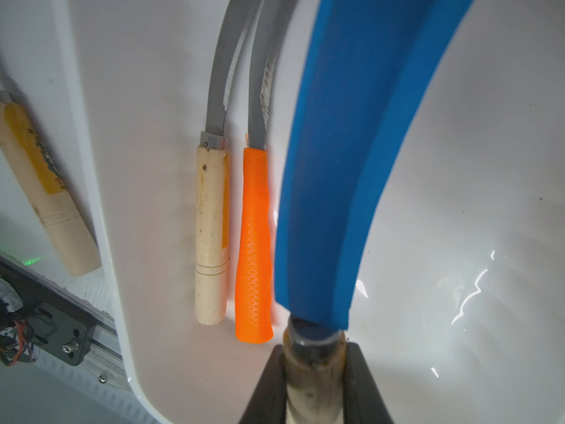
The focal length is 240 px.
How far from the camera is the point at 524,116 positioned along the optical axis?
126mm

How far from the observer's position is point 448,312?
16.7 cm

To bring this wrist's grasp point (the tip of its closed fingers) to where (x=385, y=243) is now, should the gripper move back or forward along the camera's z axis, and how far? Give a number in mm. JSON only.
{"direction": "forward", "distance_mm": 70}

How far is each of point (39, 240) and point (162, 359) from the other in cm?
17.6

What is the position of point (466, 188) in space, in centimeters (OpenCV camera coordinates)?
(11.4, -1.4, 14.2)

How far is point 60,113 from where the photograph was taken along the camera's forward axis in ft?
0.628

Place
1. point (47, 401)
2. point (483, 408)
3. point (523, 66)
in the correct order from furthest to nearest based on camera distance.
point (47, 401)
point (483, 408)
point (523, 66)

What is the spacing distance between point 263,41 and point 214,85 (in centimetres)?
3.8

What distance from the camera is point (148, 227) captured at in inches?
5.65

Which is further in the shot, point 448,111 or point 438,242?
point 438,242

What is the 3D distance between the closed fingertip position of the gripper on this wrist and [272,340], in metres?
0.130

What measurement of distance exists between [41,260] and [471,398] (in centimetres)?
38.7

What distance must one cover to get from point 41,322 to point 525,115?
43.0 centimetres

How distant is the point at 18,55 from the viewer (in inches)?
7.23

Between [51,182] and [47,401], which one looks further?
[47,401]

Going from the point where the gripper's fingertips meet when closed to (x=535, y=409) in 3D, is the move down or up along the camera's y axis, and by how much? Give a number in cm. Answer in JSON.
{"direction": "down", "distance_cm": 4.4}

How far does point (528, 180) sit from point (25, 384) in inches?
21.63

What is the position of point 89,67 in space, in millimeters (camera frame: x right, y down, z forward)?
(-80, -56, 106)

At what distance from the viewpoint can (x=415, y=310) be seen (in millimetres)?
172

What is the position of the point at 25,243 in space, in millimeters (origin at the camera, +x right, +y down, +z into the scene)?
(-245, 29, 241)

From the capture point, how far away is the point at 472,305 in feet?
0.522

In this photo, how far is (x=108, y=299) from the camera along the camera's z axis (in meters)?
0.241

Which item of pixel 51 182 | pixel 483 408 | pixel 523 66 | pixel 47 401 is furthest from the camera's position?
pixel 47 401

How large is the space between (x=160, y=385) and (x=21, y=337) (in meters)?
0.218

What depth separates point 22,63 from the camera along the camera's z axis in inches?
7.28

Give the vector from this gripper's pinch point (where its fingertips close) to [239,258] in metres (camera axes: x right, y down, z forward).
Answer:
(-0.042, -0.020, 0.090)

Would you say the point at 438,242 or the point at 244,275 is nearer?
the point at 438,242
